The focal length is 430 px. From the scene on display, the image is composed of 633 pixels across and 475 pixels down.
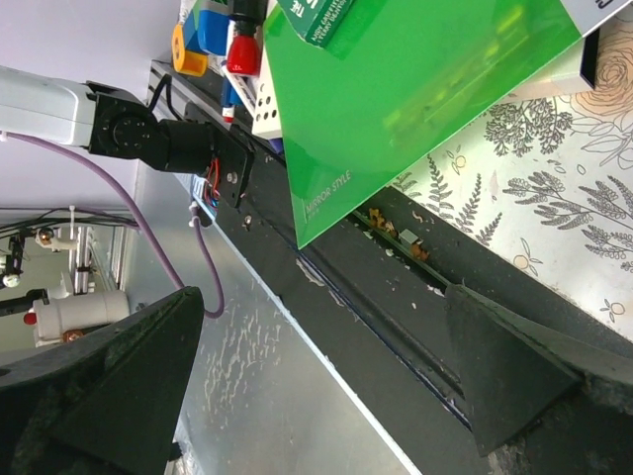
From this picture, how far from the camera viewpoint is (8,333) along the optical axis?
2421 millimetres

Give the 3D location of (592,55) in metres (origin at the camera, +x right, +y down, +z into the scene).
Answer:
(0.134, -0.088, 0.203)

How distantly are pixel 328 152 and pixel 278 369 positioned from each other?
0.776 feet

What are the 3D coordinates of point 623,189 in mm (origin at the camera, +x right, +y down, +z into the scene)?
(147, -23, 199)

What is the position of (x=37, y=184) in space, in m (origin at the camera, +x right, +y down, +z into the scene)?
(-0.477, -0.090, 0.734)

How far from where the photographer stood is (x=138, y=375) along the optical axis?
101 mm

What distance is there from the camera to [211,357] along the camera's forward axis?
1.889 feet

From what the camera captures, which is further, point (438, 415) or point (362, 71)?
point (362, 71)

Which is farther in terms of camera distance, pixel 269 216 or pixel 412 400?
pixel 269 216

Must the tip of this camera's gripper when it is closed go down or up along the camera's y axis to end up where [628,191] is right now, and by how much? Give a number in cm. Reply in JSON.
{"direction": "up", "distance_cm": 4.2}

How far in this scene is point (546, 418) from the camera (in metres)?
0.080

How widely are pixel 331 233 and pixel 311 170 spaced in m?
0.061

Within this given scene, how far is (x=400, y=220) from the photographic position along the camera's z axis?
0.334 meters

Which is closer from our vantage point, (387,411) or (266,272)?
(387,411)

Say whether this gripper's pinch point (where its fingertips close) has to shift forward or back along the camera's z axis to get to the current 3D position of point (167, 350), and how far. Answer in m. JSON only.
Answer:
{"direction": "back", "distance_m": 0.031}

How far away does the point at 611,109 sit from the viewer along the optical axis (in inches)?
7.98

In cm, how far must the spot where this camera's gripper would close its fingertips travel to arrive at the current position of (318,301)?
23.5

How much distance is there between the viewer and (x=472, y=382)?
4.80 inches

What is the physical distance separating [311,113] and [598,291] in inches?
9.49

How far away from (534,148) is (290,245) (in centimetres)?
23.9

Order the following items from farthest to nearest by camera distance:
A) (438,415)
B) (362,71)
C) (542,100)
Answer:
(362,71)
(438,415)
(542,100)

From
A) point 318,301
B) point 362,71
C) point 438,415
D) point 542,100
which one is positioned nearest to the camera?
point 542,100

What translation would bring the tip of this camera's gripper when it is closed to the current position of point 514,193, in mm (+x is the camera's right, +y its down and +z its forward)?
(111, -45, 93)

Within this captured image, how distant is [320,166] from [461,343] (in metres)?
0.218

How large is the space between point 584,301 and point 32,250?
1490mm

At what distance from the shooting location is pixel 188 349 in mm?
135

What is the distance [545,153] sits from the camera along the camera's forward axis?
228 millimetres
